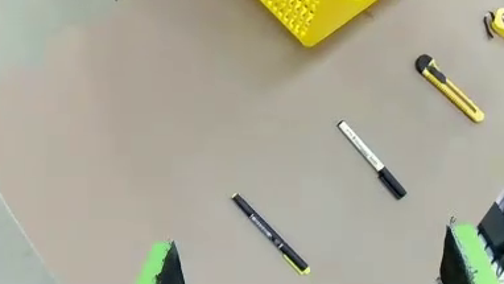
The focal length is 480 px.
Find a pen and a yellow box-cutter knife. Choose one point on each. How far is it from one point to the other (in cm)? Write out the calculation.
Pen: pixel (271, 234), depth ~ 57.9 cm
Yellow box-cutter knife: pixel (426, 66), depth ~ 74.4 cm
Offset across the image ~ 33.4 cm
Depth offset = 74.4 - 57.9 = 16.5 cm
Straight-line distance = sqrt(offset across the image**2 + depth offset**2) = sqrt(33.4**2 + 16.5**2) = 37.3 cm
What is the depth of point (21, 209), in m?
0.515
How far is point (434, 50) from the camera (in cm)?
78.2
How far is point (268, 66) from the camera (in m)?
0.683
